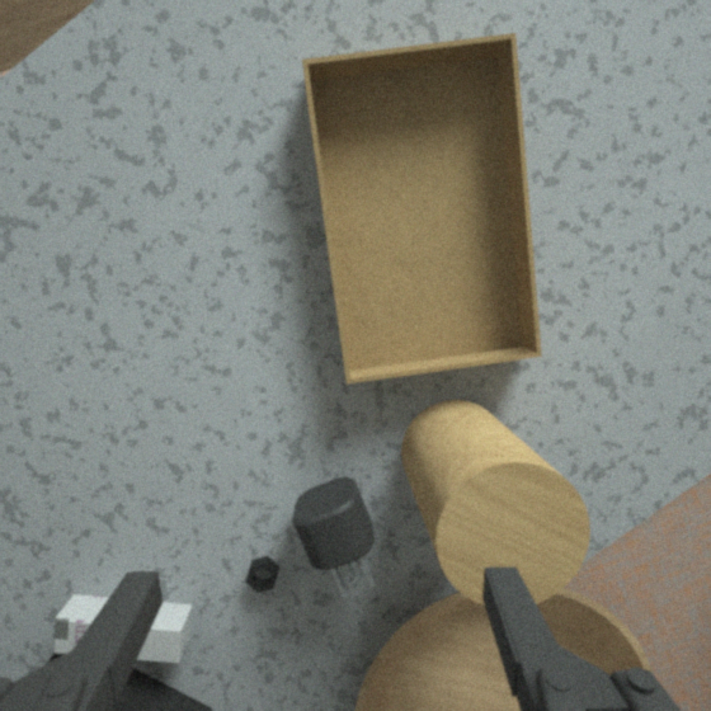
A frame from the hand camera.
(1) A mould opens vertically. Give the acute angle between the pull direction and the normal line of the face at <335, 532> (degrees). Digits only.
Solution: 1
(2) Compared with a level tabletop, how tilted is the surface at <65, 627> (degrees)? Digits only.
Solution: 1
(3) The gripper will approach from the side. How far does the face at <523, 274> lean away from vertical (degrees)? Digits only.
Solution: 0
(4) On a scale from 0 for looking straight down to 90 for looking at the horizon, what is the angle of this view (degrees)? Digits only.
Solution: 9
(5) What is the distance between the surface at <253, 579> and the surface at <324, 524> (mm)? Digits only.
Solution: 59
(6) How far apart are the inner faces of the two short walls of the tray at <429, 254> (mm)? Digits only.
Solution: 117
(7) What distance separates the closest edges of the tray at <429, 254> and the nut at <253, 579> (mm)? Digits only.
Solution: 89
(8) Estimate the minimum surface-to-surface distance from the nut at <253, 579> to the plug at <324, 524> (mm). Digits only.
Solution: 21
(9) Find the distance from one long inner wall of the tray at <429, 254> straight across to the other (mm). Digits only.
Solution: 75
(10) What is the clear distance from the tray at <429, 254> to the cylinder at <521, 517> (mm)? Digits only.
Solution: 18
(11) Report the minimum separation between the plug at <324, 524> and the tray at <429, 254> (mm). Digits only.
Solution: 44
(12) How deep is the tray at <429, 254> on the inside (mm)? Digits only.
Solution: 17
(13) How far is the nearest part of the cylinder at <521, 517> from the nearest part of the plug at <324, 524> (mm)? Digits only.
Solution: 21
